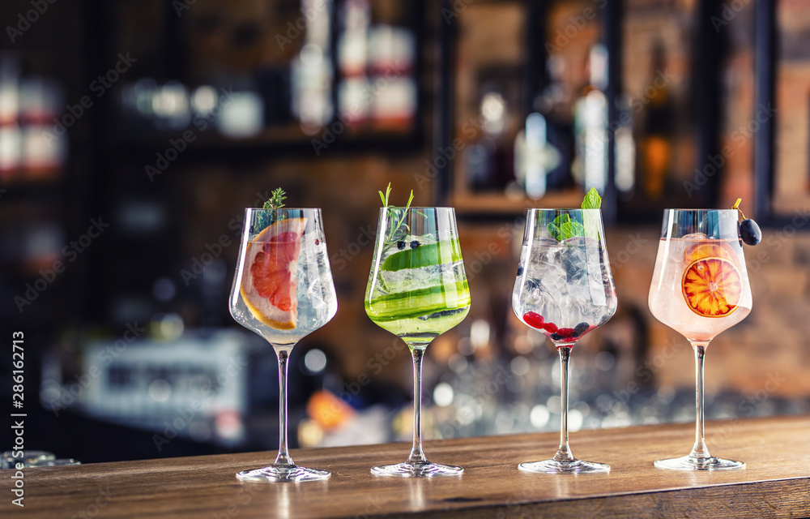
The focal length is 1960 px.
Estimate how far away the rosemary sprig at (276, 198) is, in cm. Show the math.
Edges: (280, 187), (265, 209)
Physical span ≈ 2.4 cm
Span in pixels = √((280 - 265)² + (209 - 187)²) = 27 px
Distance = focal length × physical span / span in pixels = 1960 × 2.4 / 27 = 174.2 cm
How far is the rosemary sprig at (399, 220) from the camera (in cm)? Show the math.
Edges: (380, 190), (393, 240)
Physical span ≈ 4.5 cm
Span in pixels = √((393 - 380)² + (240 - 190)²) = 52 px
Distance = focal length × physical span / span in pixels = 1960 × 4.5 / 52 = 169.6 cm
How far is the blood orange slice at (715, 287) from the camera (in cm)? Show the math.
Edges: (681, 286), (741, 286)
Physical span ≈ 5.4 cm
Span in pixels = 741 - 681 = 60 px
Distance = focal length × physical span / span in pixels = 1960 × 5.4 / 60 = 176.4 cm
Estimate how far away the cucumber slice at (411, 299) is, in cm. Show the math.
Edges: (367, 313), (470, 295)
Physical span ≈ 9.2 cm
Span in pixels = √((470 - 367)² + (313 - 295)²) = 105 px
Distance = focal length × physical span / span in pixels = 1960 × 9.2 / 105 = 171.7 cm
